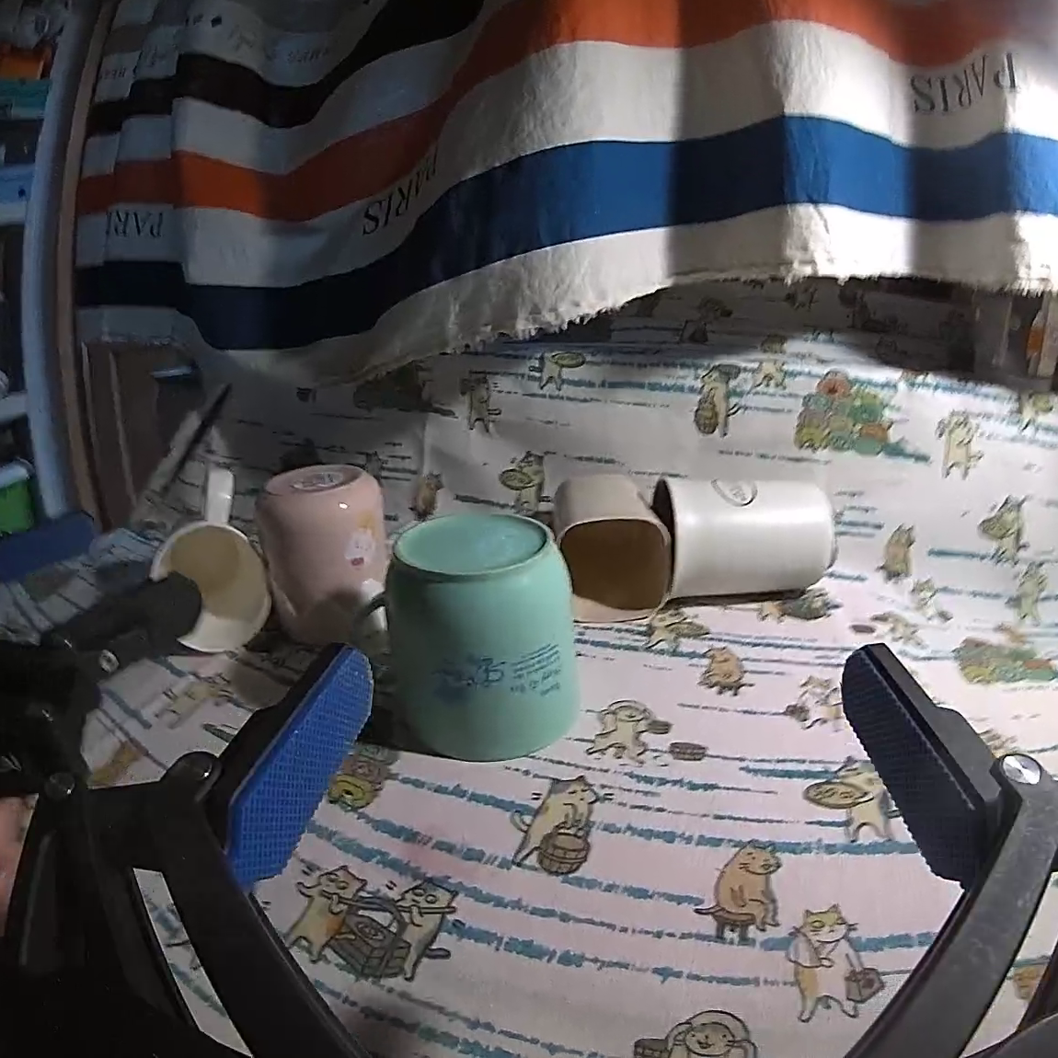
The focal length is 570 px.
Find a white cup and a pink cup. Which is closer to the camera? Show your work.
White cup: at (739, 536), depth ≈ 33.6 cm
Pink cup: at (320, 515), depth ≈ 27.9 cm
Comparison: 27.9 < 33.6
Closer: pink cup
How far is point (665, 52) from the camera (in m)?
0.32
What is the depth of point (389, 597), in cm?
22.1
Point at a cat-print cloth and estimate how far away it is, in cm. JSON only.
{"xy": [703, 873], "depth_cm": 16.4}
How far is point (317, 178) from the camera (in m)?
0.42
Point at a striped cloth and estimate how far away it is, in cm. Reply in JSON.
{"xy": [402, 113], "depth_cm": 38.9}
